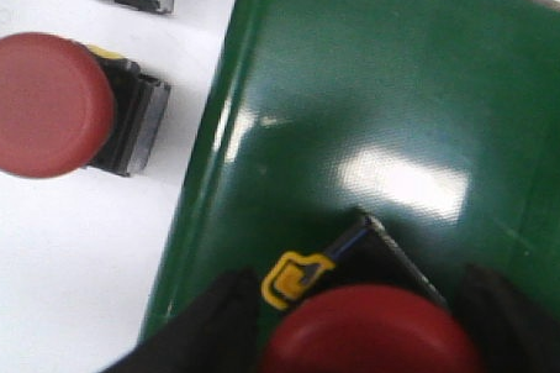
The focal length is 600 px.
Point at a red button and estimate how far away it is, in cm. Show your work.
Pixel: (36, 92)
Endpoints: (37, 33), (37, 177)
Size in pixels = 177 - 33 = 144 px
Physical size ≈ 3.7 cm
Distance from the camera = focal length · physical size / size in pixels = 600 · 3.7 / 144 = 15.4 cm
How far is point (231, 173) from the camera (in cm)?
16.8
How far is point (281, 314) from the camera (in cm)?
14.8
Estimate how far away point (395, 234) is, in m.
0.171
